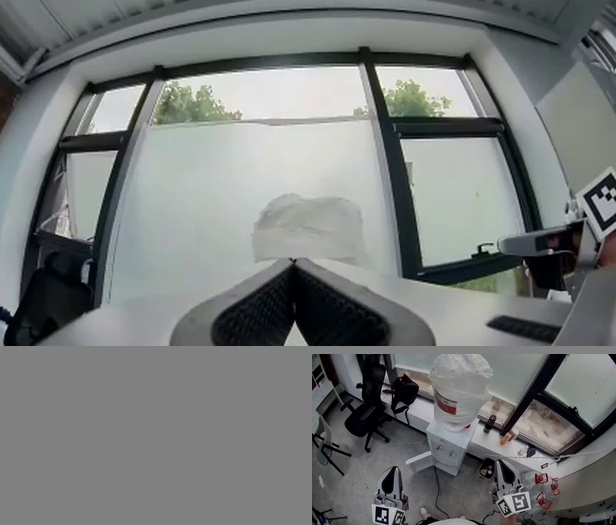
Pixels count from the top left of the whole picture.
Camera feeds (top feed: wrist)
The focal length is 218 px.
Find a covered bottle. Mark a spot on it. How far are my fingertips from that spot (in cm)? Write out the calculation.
Where the fingertips would meet: at (302, 253), depth ≈ 11.0 cm
Covered bottle: at (309, 225), depth ≈ 44.7 cm
Forward = object depth − fingertip depth = 44.7 − 11.0 = 33.7 cm
Right of the fingertips ≈ 3.7 cm
Down from the fingertips ≈ 10.0 cm
Distance = √(forward² + right² + down²) = √(33.7² + 3.7² + 10.0²) = 35.3 cm
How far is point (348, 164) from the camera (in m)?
1.204
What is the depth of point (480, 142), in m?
1.142
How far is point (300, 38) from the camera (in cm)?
146.3
